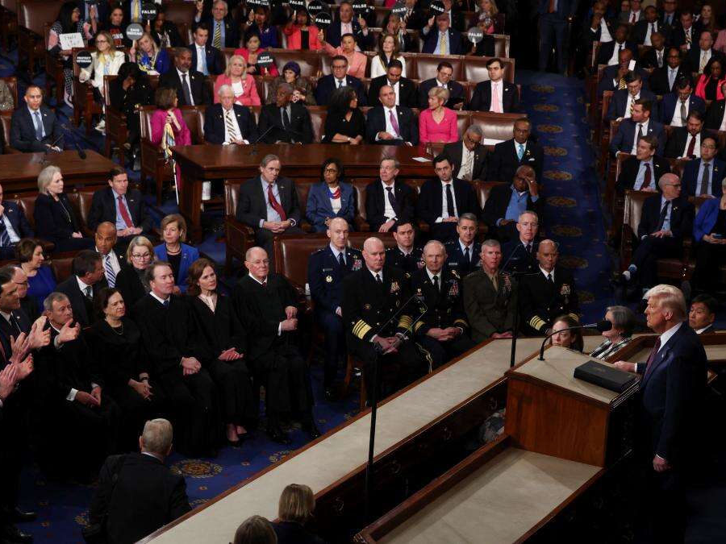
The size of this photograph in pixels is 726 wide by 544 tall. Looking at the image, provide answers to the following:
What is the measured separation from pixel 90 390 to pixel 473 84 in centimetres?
617

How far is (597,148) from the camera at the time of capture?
36.3 ft

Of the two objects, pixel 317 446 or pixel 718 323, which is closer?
pixel 317 446

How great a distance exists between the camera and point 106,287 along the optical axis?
6.23m

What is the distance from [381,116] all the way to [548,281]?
3.41 m

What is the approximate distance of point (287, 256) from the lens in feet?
24.2

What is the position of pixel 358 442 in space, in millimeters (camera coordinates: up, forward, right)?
(-753, 4736, -19)

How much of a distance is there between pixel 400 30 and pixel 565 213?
3.29m

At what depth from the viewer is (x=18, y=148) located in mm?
9214

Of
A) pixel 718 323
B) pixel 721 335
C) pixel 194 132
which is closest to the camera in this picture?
pixel 721 335

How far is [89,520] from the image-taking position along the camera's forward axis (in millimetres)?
5071

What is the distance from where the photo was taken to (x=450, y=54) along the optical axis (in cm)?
1182

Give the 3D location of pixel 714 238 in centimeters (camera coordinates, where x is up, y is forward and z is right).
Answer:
(26, 831, 274)

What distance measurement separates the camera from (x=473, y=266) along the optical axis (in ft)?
24.5

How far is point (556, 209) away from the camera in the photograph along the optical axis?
9835 mm

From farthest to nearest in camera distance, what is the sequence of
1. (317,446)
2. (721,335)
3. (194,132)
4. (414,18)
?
(414,18) > (194,132) > (721,335) > (317,446)

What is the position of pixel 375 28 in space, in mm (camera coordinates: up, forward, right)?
(2755, 12164, 142)

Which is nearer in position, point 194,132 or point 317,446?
point 317,446

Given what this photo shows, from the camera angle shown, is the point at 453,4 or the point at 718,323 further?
the point at 453,4

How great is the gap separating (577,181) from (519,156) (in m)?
1.42

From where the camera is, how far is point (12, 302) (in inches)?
232

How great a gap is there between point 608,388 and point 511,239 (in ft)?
12.3

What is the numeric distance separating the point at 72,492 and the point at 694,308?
3.54 meters
